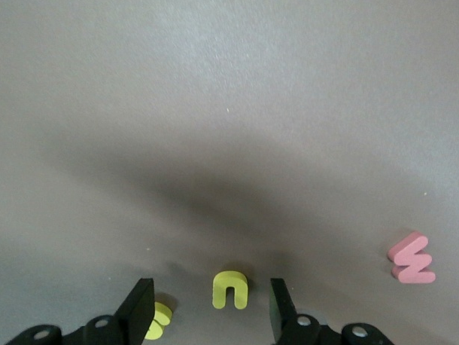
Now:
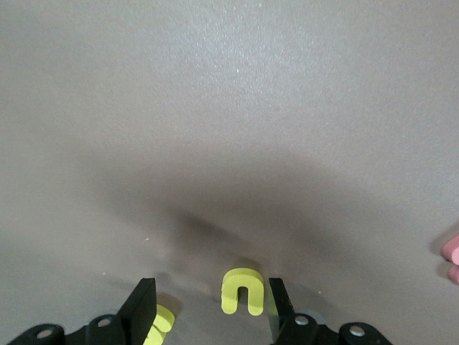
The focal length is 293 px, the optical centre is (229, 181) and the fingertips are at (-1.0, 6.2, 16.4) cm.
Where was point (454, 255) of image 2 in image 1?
[395, 258]
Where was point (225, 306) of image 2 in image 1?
[215, 303]
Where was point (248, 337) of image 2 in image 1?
[235, 327]
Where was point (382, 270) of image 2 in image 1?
[342, 269]
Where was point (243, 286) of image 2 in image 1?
[230, 286]
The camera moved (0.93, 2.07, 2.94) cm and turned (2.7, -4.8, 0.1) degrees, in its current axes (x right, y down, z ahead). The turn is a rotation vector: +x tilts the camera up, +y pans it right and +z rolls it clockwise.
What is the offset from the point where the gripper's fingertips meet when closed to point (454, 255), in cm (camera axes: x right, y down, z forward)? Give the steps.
Match in image 1: (395, 258)
Lens distortion: small
Corrected for the turn = (395, 258) rotated by (-2.7, 4.8, -0.1) degrees = (432, 277)
Parallax in x = 432 − 454 = -22 px
Pixels from centre = 432 − 229 = 203 px
Depth = (focal length × move right − pixels from centre × move ahead) / parallax = (293 × 0.93 − 203 × 2.94) / (-22) = (272.49 − 596.82) / (-22) = -324.33 / (-22) = 14.7 cm
Right of the camera = (x − centre x) × depth / focal length = (454 − 229) × 14.7 / 293 = 11.3 cm
Down from the camera = (y − centre y) × depth / focal length = (255 − 181) × 14.7 / 293 = 3.7 cm
From the fingertips = (right, down, depth) − fingertips = (11.3, 3.7, 14.7) − (-1.0, 6.2, 16.4) = (12.3, -2.5, -1.7) cm
Between the fingers? no
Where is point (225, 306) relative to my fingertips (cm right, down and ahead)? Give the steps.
Match in image 1: (215, 303)
Lens distortion: small
Corrected for the turn = (215, 303) rotated by (-2.7, 4.8, -0.1) degrees = (240, 319)
Parallax in x = 240 − 225 = 15 px
Pixels from centre = 240 − 229 = 11 px
Depth = (focal length × move right − pixels from centre × move ahead) / parallax = (293 × 0.93 − 11 × 2.94) / 15 = (272.49 − 32.34) / 15 = 240.15 / 15 = 16.0 cm
Right of the camera = (x − centre x) × depth / focal length = (225 − 229) × 16.0 / 293 = -0.2 cm
Down from the camera = (y − centre y) × depth / focal length = (306 − 181) × 16.0 / 293 = 6.8 cm
From the fingertips = (right, down, depth) − fingertips = (-0.2, 6.8, 16.0) − (-1.0, 6.2, 16.4) = (0.8, 0.6, -0.4) cm
Between the fingers? yes
